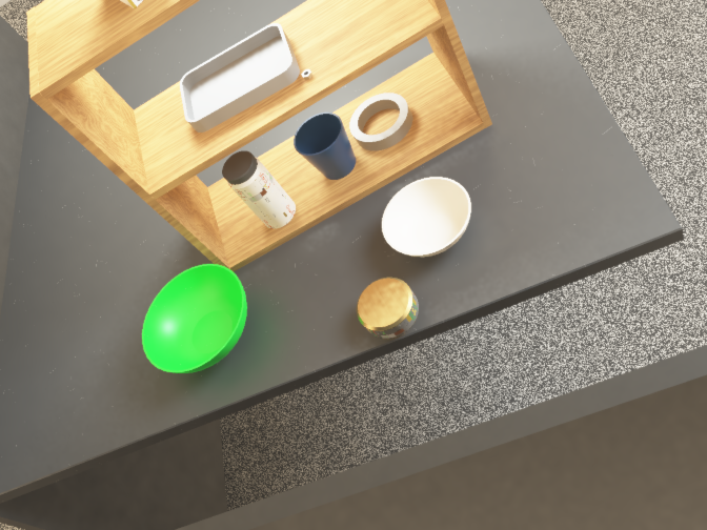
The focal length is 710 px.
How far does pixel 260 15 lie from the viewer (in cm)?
155.3

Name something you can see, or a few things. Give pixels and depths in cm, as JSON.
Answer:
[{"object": "can", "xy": [387, 308], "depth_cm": 99.4}, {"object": "cup", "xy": [321, 138], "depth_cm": 119.3}, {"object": "tray", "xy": [238, 78], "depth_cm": 106.8}, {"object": "bowl", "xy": [195, 320], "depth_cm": 117.1}]

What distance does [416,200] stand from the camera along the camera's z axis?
42.85 inches

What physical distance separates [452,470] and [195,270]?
71.4cm

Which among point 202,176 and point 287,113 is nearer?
point 287,113

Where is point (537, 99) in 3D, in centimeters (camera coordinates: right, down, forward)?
(28.6, -25.9, 112.1)

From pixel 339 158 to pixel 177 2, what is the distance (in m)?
0.391

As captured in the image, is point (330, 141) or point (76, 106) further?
point (330, 141)

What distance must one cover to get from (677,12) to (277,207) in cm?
161.4

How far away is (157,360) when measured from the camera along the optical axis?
1.102 m

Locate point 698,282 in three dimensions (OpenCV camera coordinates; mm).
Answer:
(817, 41, 1714)

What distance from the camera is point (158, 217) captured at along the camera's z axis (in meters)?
1.350

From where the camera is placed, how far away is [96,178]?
1498 mm

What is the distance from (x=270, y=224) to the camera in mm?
1173

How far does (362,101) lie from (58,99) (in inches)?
21.35

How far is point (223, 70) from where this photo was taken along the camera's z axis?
1.093m

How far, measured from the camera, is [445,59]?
3.754 ft

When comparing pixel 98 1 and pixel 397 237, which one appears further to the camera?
pixel 397 237
